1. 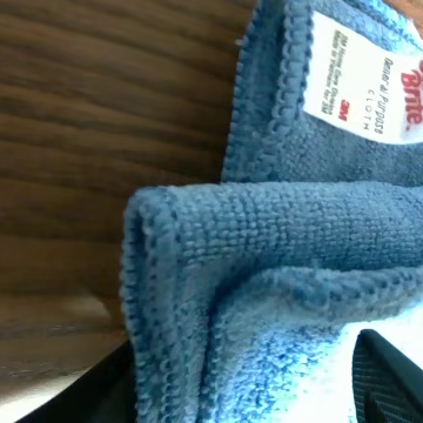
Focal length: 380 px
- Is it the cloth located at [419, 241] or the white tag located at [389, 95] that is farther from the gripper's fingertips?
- the white tag
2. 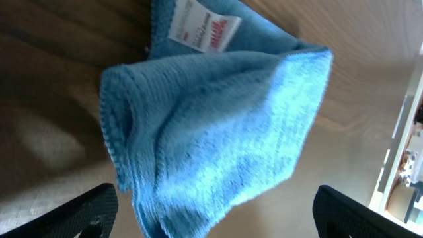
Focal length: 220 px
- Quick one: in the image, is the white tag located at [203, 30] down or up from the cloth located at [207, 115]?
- up
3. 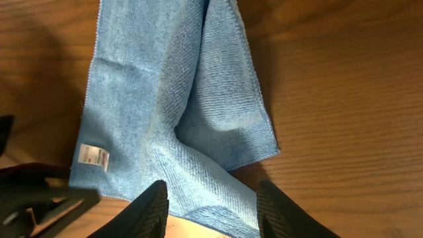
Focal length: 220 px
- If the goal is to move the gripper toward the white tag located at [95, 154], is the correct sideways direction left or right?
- left
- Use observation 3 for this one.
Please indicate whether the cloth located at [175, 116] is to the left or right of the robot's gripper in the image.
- left
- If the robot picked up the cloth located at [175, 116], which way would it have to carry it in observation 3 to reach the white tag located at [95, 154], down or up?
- down
